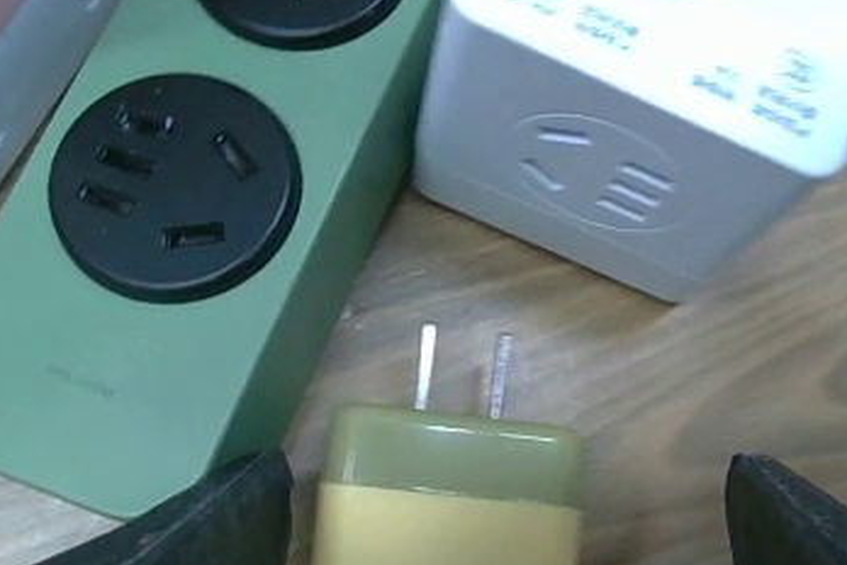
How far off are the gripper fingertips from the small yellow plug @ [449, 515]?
approx 1.1 cm
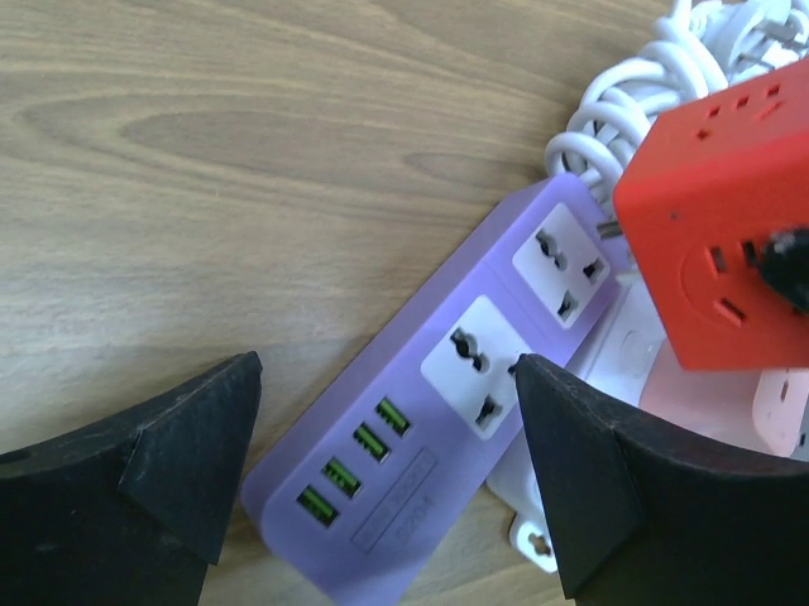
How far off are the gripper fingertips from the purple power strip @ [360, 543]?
approx 5.0 cm
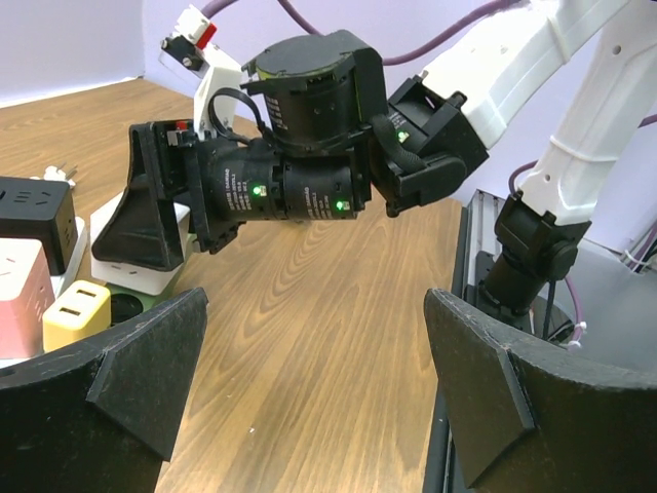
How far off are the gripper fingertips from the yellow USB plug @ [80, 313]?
approx 19.2 cm
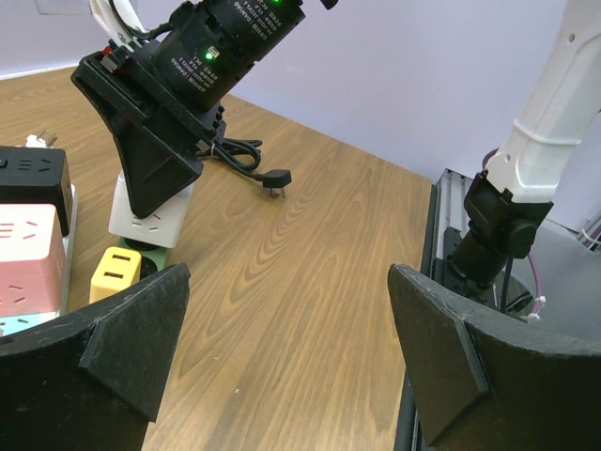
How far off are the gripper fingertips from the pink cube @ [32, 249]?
approx 20.3 cm
